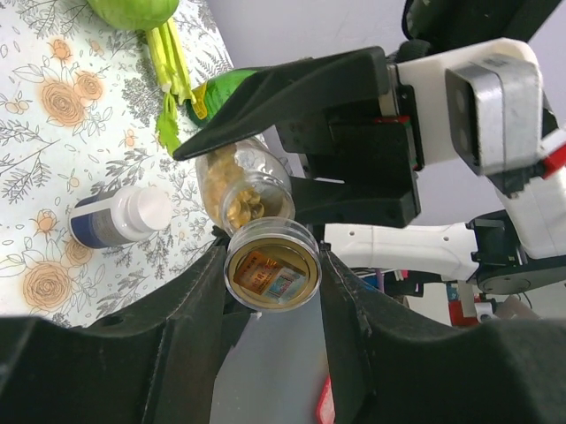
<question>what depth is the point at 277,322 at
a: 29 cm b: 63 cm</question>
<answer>b</answer>
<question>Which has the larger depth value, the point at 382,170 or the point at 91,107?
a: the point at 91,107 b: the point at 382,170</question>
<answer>a</answer>
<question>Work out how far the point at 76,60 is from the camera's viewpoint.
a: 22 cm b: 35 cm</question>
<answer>b</answer>
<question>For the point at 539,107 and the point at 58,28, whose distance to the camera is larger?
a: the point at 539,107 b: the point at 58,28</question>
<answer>b</answer>
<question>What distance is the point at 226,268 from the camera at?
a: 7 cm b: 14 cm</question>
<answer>b</answer>
